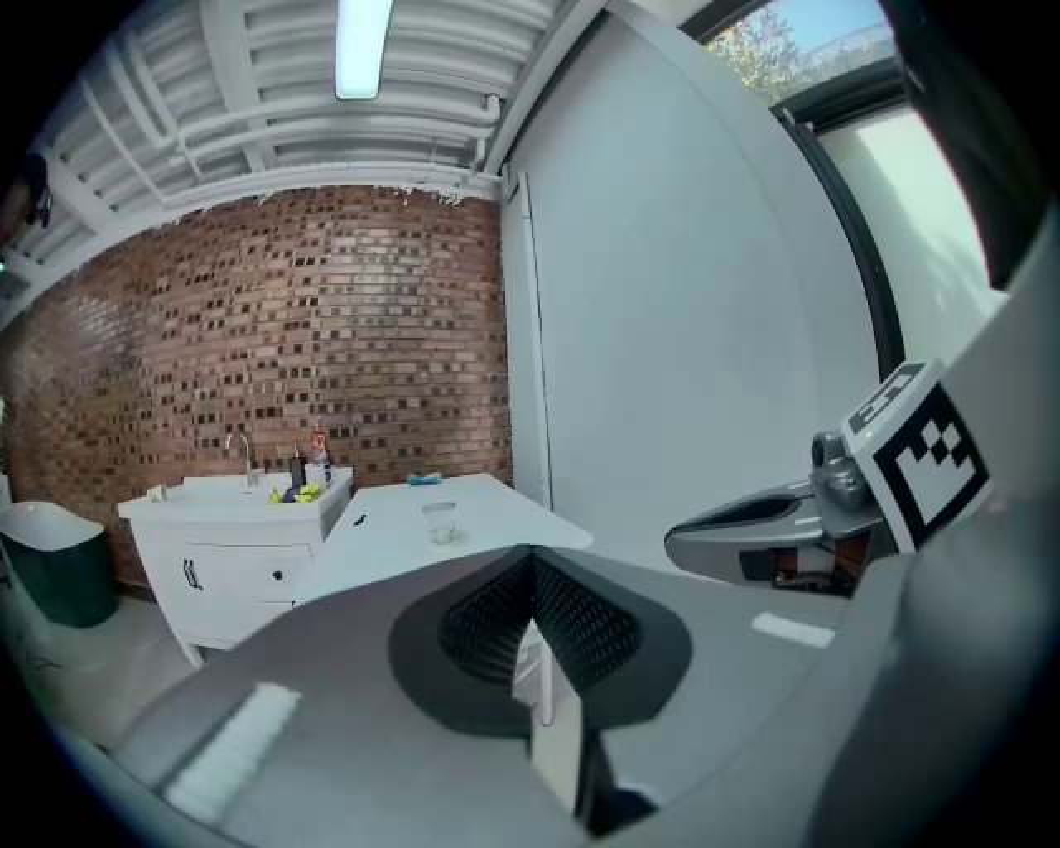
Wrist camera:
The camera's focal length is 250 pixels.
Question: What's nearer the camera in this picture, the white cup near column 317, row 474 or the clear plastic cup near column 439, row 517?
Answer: The clear plastic cup is nearer the lens.

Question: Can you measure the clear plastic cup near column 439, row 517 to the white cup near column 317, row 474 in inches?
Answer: Roughly 30.3 in in a straight line.

